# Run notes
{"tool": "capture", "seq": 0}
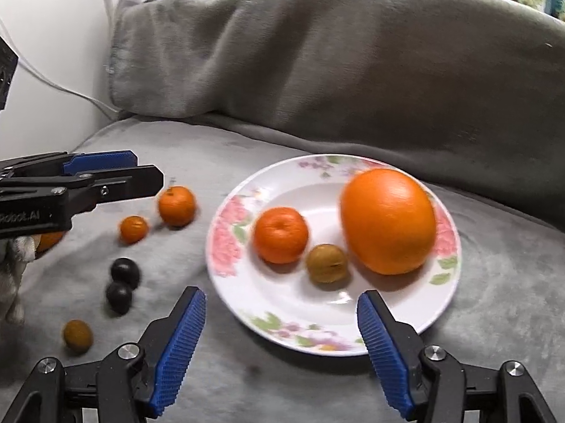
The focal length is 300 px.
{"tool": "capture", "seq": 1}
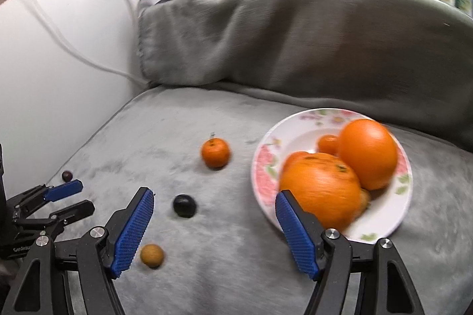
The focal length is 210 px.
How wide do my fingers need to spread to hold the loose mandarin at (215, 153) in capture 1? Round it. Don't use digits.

Four centimetres

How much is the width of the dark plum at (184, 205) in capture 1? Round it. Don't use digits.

Three centimetres

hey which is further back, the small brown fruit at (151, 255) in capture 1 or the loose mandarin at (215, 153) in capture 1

The loose mandarin

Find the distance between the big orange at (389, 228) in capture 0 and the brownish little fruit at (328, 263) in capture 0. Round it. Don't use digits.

Five centimetres

